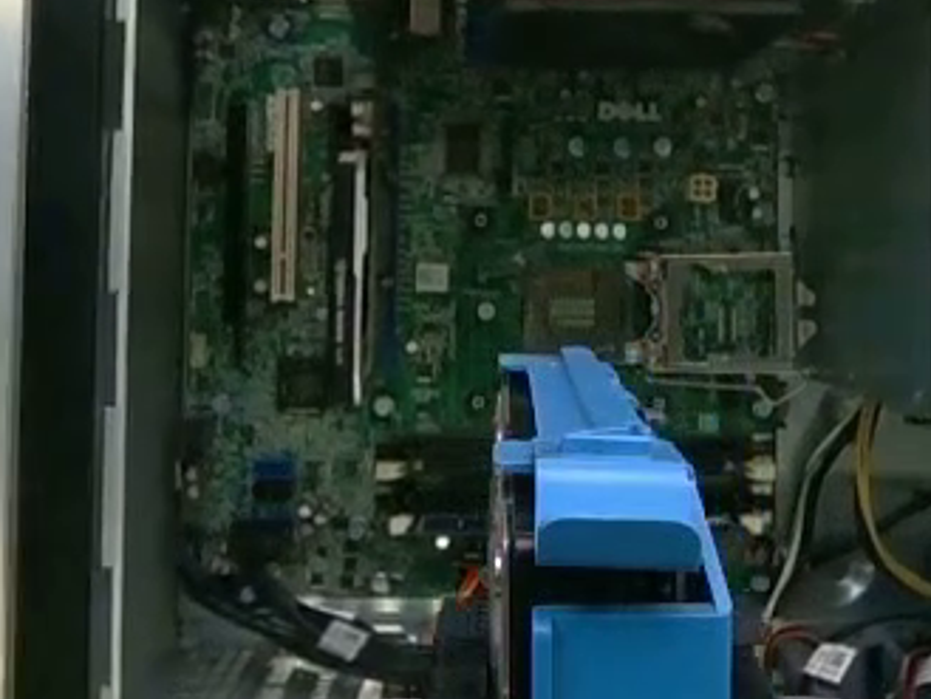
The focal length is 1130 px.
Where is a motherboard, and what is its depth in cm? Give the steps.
Location: (414, 216)
Endpoints: (483, 555), (498, 69)
Apparent size = √((498 - 483)² + (555 - 69)²) = 486 px
True size ≈ 19.8 cm
Distance from the camera = focal length · true size / apparent size = 1130 · 19.8 / 486 = 46.0 cm
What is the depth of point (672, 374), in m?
0.465
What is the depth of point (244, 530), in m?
0.447
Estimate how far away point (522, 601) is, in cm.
11.9
